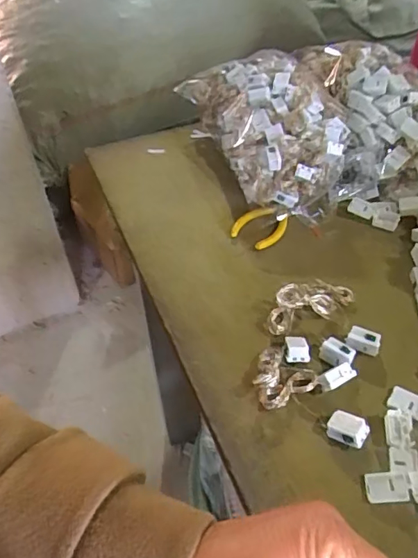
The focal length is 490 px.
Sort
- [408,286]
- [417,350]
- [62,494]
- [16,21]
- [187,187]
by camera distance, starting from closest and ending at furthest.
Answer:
[62,494] < [417,350] < [408,286] < [187,187] < [16,21]

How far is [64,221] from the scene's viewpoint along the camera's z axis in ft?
5.03

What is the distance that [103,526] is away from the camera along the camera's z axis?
224 millimetres

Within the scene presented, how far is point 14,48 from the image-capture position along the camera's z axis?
1.22m

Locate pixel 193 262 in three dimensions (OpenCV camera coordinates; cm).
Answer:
(-1.7, -1.7, 51.9)

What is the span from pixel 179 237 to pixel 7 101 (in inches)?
22.45

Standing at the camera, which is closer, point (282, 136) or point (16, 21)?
point (282, 136)

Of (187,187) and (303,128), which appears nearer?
(303,128)

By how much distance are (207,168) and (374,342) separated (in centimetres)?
31.9

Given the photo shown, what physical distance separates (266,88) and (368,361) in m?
0.32

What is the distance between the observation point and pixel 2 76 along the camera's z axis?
0.87 metres

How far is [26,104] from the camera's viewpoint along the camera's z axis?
1226 mm

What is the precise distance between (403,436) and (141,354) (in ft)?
3.17

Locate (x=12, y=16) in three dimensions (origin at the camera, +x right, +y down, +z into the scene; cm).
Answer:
(-48.7, -65.3, 120.6)

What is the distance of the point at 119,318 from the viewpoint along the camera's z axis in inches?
53.84

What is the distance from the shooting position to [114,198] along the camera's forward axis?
1.923ft

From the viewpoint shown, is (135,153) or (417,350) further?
(135,153)

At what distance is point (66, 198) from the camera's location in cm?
145.8

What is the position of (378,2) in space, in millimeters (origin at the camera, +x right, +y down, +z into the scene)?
(529, -863, 1536)

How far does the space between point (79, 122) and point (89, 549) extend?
1.20 metres

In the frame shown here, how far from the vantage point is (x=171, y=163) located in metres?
0.64

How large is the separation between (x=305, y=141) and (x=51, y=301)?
0.98m

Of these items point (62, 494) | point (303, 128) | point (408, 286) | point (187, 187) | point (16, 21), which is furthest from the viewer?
point (16, 21)
